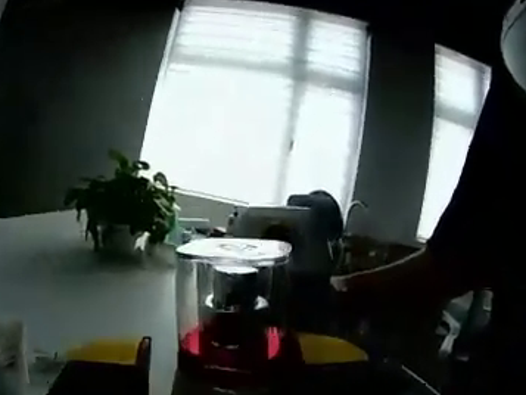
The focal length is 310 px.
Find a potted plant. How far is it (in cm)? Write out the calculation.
Position in the image: (127, 205)
Edge pixels: (96, 177), (158, 242)
Apparent size = sqrt((158 - 96)**2 + (242 - 177)**2) = 90 px
Real size ~ 31.7 cm
Depth = focal length * real size / apparent size = 310 * 31.7 / 90 = 109.2 cm
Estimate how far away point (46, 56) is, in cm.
266.1
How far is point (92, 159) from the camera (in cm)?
262.6
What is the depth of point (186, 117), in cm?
257.0
